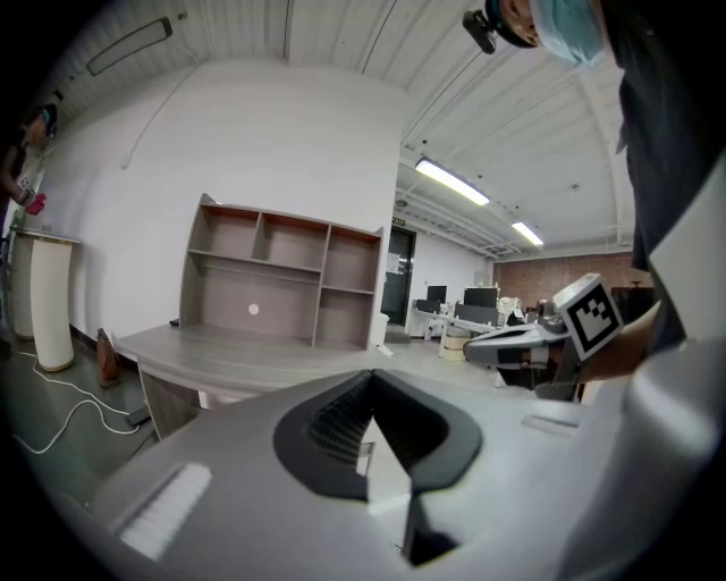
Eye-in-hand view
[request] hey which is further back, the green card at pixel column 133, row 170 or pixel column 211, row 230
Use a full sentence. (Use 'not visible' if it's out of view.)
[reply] not visible
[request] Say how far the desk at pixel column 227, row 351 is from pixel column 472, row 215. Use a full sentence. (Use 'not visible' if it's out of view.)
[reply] Between the desk at pixel column 227, row 351 and pixel column 472, row 215, the distance is 160.0 in.
